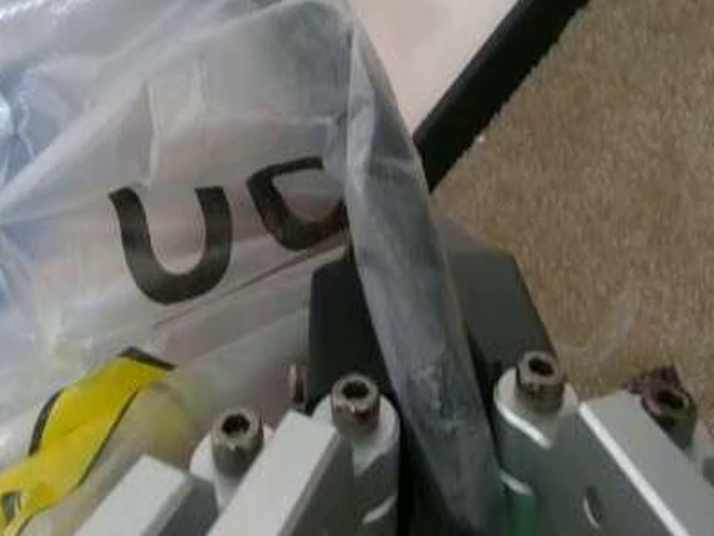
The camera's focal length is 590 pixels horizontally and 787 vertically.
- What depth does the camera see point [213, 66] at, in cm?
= 10.8
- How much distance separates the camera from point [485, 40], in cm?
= 48.2
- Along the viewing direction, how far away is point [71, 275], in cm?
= 12.1
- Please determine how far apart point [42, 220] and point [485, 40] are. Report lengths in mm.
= 423
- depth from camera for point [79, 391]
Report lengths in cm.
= 12.5
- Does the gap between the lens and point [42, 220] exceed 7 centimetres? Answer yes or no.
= Yes
